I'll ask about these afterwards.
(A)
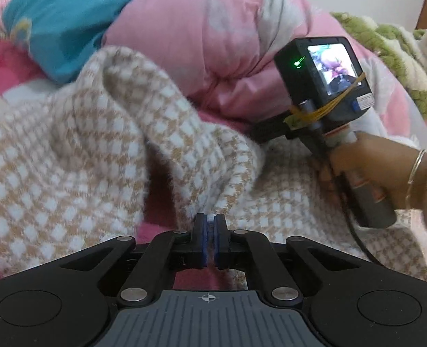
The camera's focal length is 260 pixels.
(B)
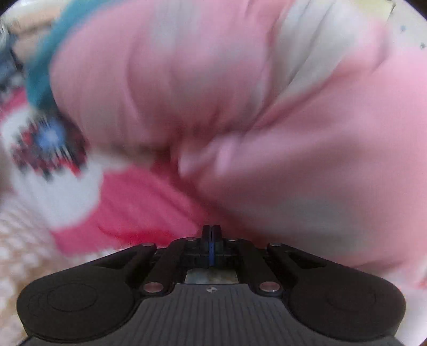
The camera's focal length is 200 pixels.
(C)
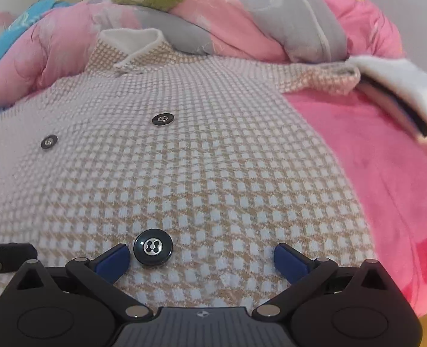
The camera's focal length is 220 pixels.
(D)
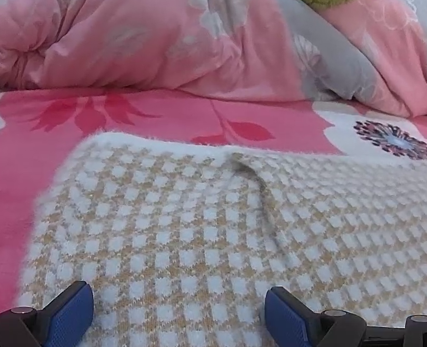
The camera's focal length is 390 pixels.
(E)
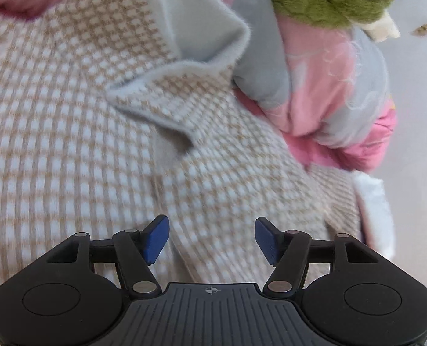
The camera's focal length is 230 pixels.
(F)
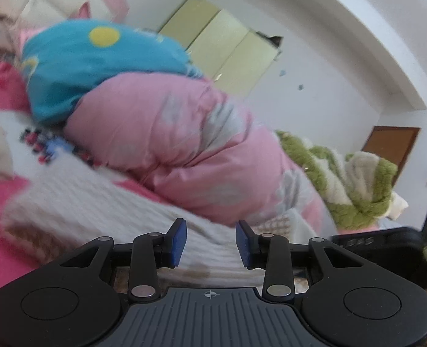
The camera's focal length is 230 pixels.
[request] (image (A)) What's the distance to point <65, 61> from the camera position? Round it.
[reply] approximately 0.24 m
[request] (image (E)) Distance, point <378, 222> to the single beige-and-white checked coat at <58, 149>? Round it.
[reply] approximately 0.66 m
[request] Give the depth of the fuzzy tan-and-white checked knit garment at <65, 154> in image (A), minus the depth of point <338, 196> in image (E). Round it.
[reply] -0.25 m
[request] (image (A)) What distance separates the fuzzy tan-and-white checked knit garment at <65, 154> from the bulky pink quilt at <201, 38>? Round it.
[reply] approximately 0.21 m
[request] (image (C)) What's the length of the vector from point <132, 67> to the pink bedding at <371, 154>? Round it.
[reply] approximately 0.50 m
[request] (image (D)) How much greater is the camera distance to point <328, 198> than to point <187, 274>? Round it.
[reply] approximately 0.07 m
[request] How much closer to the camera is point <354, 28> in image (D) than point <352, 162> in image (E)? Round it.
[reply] 0.13 m
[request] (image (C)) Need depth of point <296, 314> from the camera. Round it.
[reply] approximately 0.05 m
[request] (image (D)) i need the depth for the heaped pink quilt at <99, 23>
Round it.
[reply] approximately 0.40 m
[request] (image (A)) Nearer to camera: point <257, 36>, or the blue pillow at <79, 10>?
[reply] the blue pillow at <79, 10>
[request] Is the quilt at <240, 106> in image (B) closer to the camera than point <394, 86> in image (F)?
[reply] yes
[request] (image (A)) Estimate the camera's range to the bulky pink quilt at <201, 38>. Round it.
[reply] approximately 0.27 m
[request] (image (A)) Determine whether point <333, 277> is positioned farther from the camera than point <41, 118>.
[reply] no
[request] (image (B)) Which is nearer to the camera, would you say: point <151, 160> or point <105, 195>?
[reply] point <105, 195>
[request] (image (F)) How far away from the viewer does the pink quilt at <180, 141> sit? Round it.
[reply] approximately 0.35 m
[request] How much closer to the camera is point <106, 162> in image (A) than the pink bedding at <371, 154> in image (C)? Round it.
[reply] 0.11 m
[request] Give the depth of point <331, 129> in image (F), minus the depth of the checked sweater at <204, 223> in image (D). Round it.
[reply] 2.22 m
